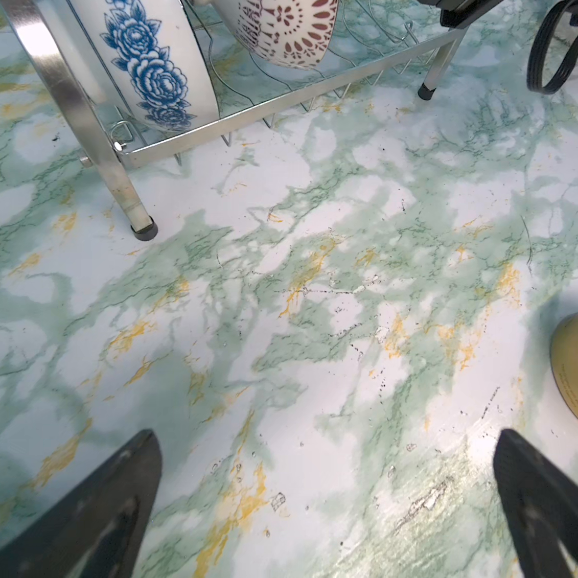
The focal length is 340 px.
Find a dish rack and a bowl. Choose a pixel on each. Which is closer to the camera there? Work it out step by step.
Dish rack: pixel (374, 44), depth ≈ 39.7 cm
Bowl: pixel (125, 6), depth ≈ 15.2 cm
Comparison: 15.2 < 39.7
Closer to the camera: bowl
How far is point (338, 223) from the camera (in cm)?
29.4
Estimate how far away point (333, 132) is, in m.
0.332
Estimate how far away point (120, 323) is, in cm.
22.8
